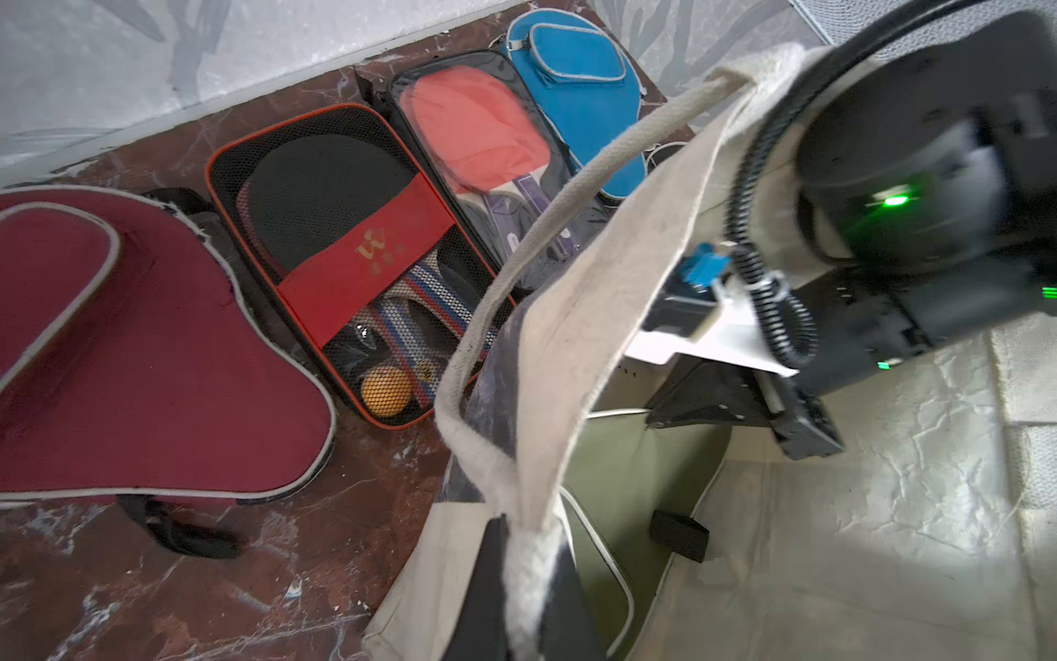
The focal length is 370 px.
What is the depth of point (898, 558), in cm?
23.1
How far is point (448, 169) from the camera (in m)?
0.39
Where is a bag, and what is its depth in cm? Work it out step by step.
Location: (156, 405)
Edge pixels: (167, 206), (167, 547)
Span in the image = 547 - 206 = 341 px
Real span ≈ 23.0 cm
Depth = focal length × real span / span in the image = 370 × 23.0 / 341 = 25.0 cm
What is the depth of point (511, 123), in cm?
44.1
